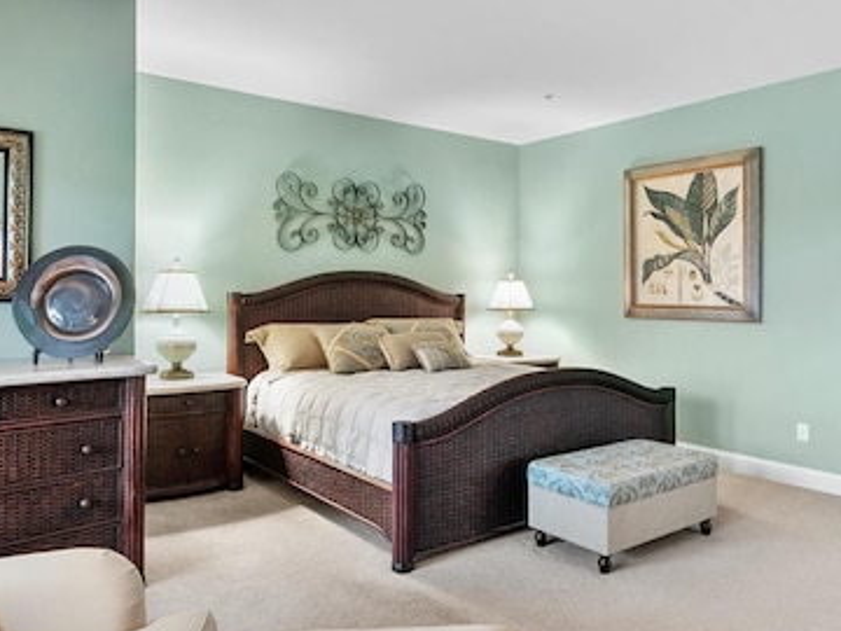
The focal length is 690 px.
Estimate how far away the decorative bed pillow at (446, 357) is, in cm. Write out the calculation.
Edges: (414, 357), (470, 359)
True size ≈ 37.0 cm
Size in pixels = √((470 − 414)² + (359 − 357)²) = 56 px
Depth = focal length × true size / size in pixels = 690 × 37.0 / 56 = 455.9 cm
